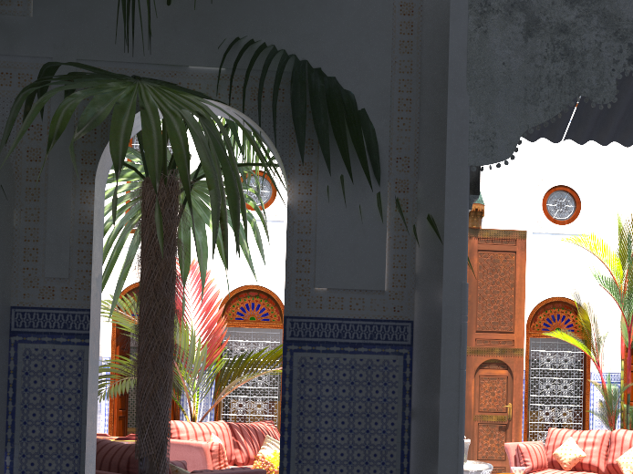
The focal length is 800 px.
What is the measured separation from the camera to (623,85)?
11.8 feet

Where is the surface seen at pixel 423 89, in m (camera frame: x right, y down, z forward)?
(0.40, -0.54, 3.08)

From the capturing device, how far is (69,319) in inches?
112

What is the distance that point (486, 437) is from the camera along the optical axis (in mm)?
7308

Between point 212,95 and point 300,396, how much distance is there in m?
1.13

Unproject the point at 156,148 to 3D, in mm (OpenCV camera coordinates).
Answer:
(-467, -253, 2445)

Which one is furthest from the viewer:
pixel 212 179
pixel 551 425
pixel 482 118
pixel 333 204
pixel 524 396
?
pixel 551 425

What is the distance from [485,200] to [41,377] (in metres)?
5.67

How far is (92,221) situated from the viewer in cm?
293

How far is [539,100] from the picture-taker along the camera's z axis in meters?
2.78

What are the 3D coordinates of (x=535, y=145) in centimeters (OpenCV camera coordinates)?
(212, -87, 792)

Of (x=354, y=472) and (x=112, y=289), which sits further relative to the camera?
(x=112, y=289)

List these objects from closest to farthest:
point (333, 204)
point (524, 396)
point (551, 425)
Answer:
point (333, 204) → point (524, 396) → point (551, 425)

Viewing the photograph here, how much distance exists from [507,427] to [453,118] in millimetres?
5245

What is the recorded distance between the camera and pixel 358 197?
2975 mm

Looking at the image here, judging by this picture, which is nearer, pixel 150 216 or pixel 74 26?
pixel 74 26

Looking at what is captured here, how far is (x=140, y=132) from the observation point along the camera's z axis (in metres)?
3.26

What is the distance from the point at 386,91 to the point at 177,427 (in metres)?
3.71

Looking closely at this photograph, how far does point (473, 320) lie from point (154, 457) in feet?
16.0

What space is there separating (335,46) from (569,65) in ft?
2.75

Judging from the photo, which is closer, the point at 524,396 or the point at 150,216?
the point at 150,216

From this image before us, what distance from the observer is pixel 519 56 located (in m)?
2.79

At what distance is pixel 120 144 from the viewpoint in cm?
242
